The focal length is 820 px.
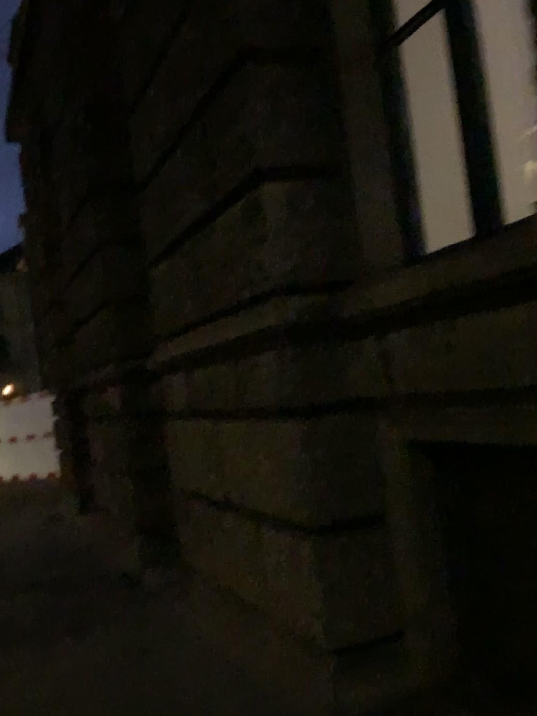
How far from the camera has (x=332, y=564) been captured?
3.50 meters

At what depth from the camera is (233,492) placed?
13.9ft

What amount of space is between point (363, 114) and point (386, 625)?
2.22 meters

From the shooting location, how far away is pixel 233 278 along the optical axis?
396 cm

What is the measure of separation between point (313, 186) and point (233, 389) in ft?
3.54

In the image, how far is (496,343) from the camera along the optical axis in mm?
2624

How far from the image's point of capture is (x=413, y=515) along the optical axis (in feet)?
11.2

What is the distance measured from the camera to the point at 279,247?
3.54 m

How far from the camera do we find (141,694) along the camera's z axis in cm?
408

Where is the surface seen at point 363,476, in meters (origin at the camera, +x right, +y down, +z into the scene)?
(0.40, 0.51, 3.50)

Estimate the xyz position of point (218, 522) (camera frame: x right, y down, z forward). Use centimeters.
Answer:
(-28, 92, 457)

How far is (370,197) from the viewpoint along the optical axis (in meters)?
3.58

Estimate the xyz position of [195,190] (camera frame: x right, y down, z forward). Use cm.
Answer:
(-39, -88, 429)

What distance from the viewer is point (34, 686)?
4.36 m

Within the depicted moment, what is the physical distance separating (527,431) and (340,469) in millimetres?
953

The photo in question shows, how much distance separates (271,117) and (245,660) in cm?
271
